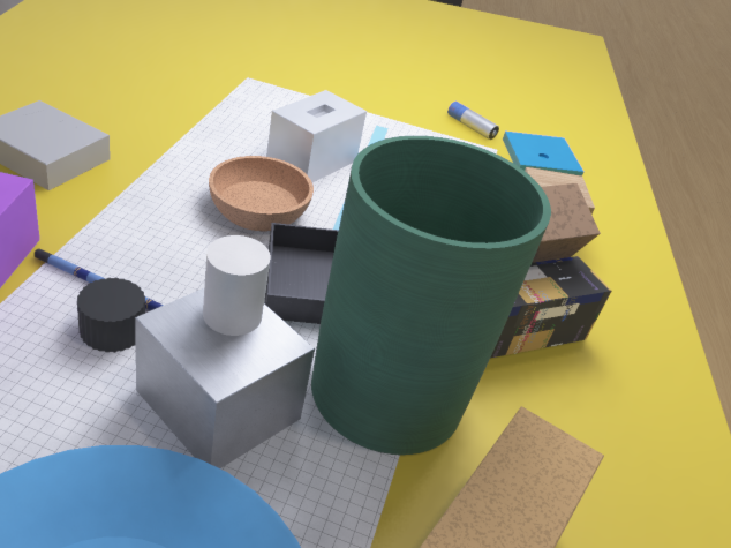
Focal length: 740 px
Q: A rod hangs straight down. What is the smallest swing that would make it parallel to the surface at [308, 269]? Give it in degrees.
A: 90 deg
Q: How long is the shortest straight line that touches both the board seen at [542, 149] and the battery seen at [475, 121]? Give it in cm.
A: 0.7 cm
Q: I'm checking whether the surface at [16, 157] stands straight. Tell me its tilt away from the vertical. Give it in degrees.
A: 1 deg
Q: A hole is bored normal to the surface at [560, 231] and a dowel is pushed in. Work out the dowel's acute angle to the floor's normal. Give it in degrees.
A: 25 deg
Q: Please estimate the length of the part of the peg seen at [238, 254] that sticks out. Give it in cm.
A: 4.9 cm
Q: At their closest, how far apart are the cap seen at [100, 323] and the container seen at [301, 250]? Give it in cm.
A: 9.0 cm
